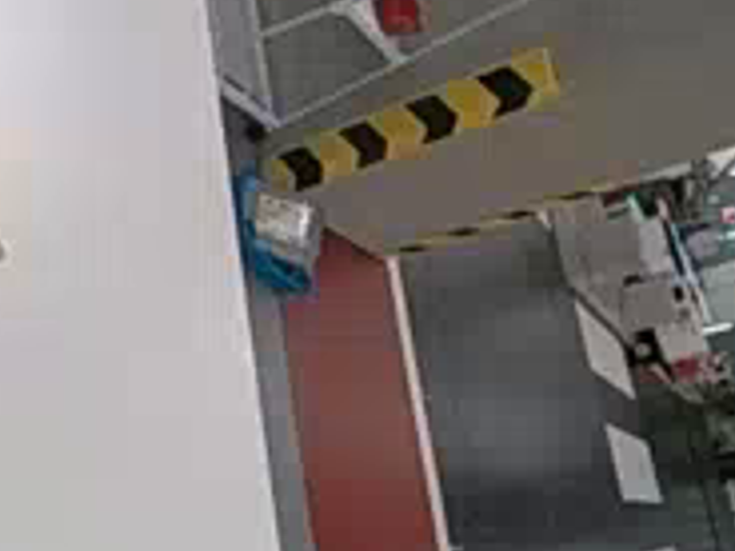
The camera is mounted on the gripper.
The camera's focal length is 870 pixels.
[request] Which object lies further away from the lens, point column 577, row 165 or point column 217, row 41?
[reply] Point column 577, row 165.
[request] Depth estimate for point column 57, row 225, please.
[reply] 0.34 metres.
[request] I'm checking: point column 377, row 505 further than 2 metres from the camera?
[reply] Yes.
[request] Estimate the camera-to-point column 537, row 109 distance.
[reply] 2.21 metres.
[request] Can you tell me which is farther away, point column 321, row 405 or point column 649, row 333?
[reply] Point column 649, row 333.
